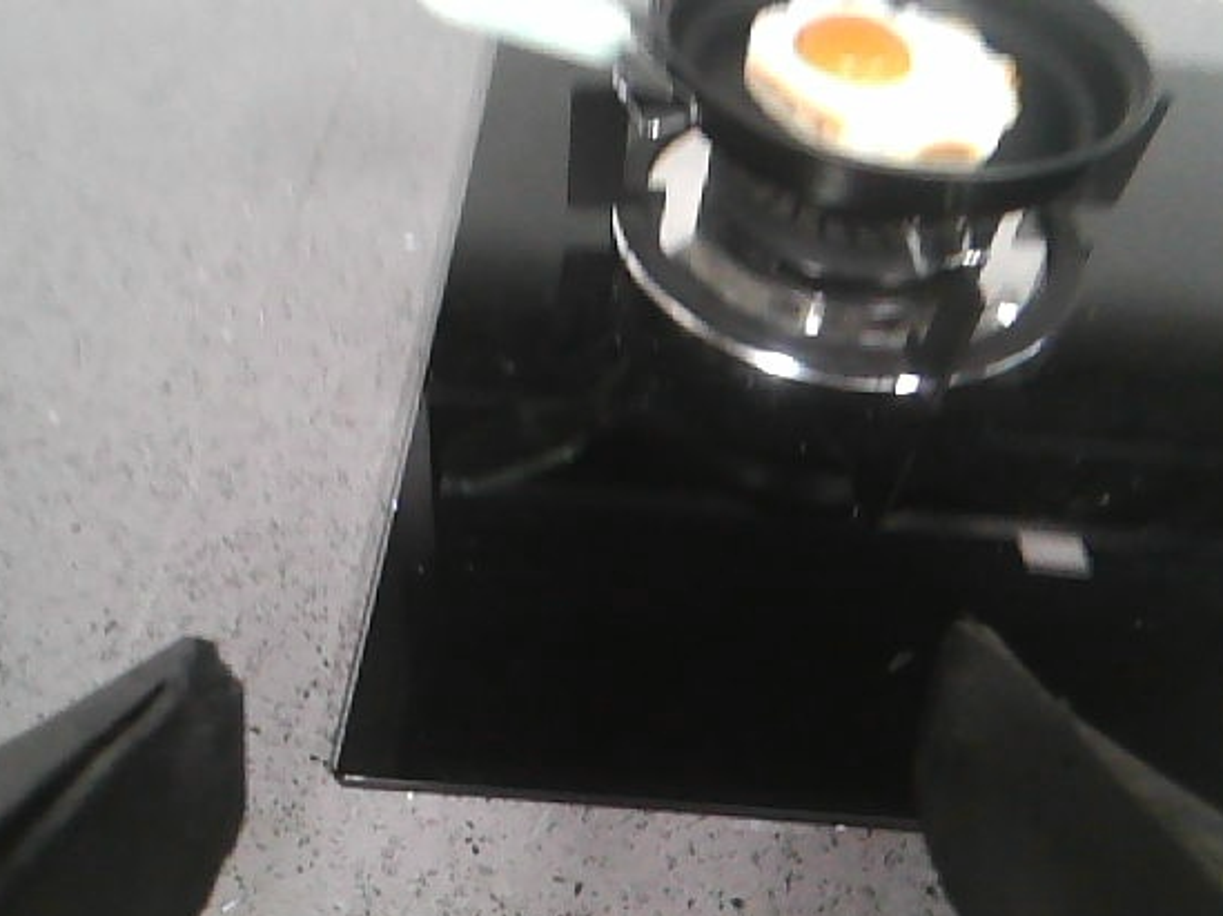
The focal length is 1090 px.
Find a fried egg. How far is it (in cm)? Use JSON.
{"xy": [883, 83], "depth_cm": 35.9}
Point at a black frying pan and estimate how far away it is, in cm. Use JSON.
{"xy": [1090, 99], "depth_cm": 36.7}
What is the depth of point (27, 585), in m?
0.30
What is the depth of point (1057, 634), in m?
0.31
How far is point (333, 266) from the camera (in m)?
0.40
